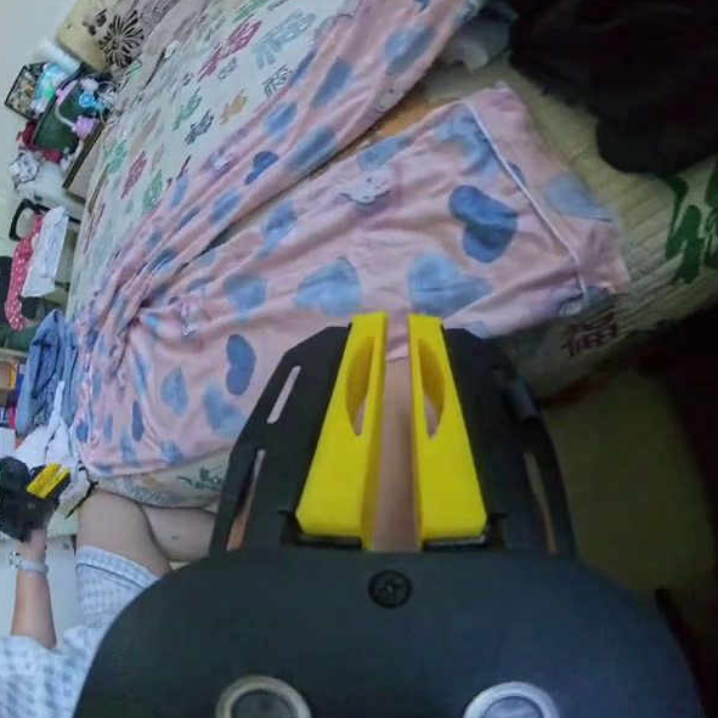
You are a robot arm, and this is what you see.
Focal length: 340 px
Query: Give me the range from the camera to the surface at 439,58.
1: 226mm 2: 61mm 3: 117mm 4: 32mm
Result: 1
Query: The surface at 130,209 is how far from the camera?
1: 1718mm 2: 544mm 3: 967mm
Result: 2
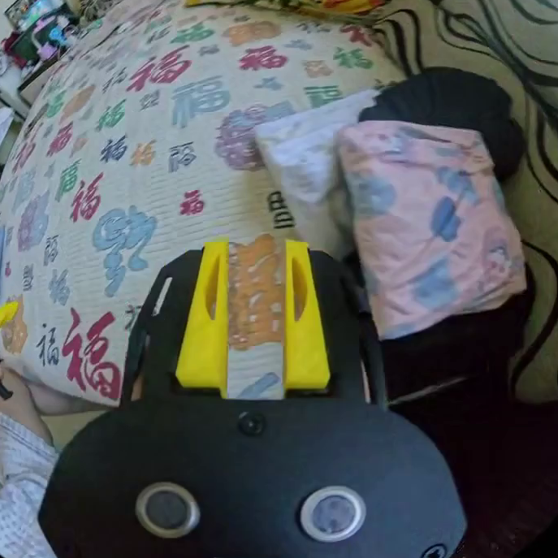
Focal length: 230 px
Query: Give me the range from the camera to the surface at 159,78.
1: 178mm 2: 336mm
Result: 2
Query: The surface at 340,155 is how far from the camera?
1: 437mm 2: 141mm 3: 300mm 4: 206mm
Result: 4
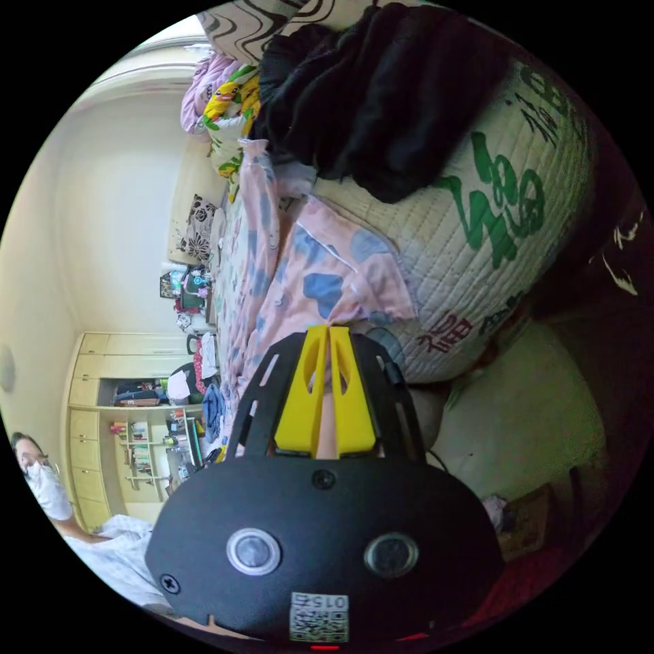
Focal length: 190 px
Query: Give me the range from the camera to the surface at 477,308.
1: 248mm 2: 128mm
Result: 2
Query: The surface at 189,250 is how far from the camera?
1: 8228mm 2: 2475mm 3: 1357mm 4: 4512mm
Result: 3
